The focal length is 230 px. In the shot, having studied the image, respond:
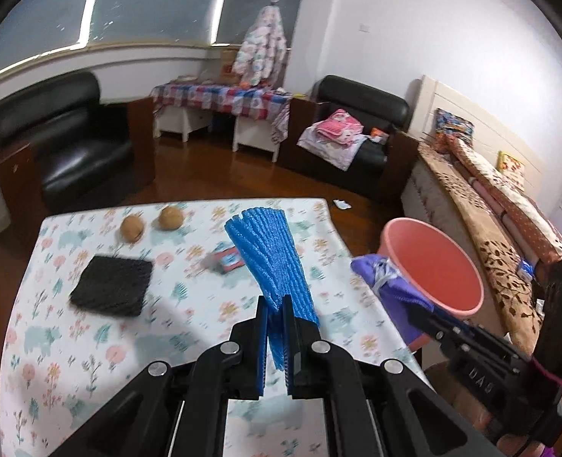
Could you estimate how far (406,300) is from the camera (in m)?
0.168

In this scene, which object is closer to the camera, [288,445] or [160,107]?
[288,445]

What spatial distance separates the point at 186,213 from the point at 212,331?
7.61 inches

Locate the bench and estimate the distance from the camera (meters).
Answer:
[87,351], 0.150 meters

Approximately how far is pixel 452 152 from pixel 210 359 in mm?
1843

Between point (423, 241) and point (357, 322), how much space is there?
0.274m

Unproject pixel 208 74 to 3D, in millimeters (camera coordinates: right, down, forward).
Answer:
(-714, -1568, 1912)

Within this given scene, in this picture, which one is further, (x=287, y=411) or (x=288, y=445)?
(x=287, y=411)

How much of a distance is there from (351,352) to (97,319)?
281 millimetres

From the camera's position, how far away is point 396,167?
1385 mm

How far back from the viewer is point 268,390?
17.5 centimetres

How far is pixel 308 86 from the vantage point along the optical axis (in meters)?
1.841

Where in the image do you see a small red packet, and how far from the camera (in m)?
(230, 258), 0.273 m

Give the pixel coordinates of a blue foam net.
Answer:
(268, 252)

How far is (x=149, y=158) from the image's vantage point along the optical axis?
1144 mm

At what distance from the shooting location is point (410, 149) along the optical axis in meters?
1.292

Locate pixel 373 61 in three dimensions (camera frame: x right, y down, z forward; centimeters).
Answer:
(82.6, -150.7, 159.0)

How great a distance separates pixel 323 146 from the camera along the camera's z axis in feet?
4.761

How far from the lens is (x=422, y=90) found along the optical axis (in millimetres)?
1467

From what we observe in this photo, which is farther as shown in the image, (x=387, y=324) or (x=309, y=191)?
(x=309, y=191)
